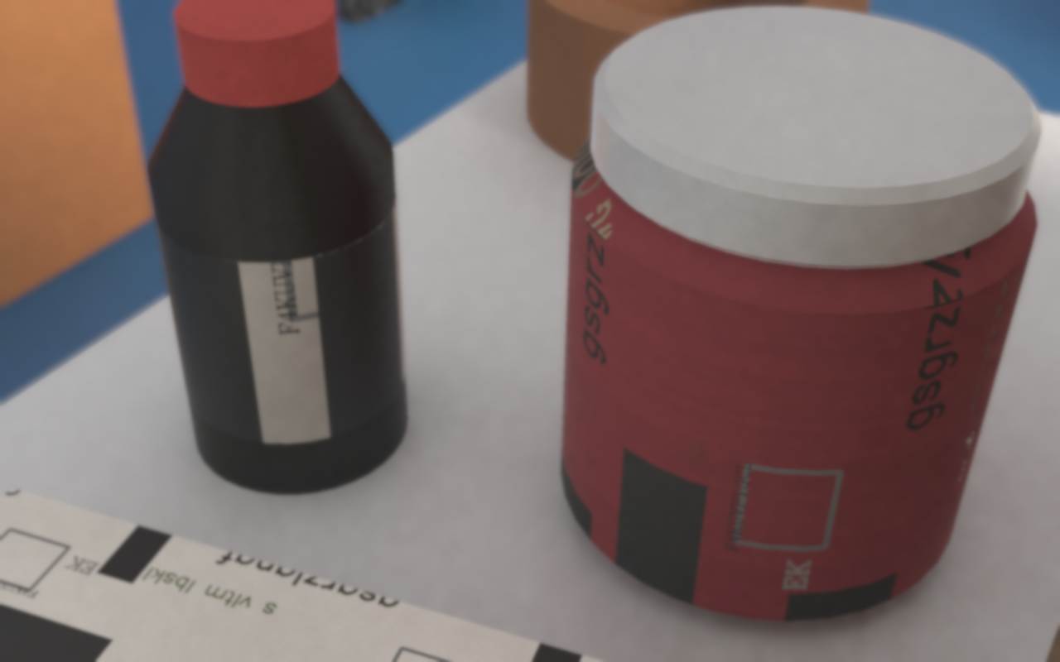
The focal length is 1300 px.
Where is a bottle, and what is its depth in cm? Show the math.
Location: (280, 250)
Endpoints: (161, 252), (398, 237)
Span in pixels = sqrt((398 - 161)^2 + (252 - 237)^2) = 237 px
Physical span: about 4.8 cm
Distance from the camera = focal length * physical span / span in pixels = 1300 * 4.8 / 237 = 26.3 cm
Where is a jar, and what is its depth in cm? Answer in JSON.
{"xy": [788, 303], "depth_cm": 20.8}
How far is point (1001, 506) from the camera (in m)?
0.285
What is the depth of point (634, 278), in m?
0.221
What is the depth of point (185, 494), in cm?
28.4
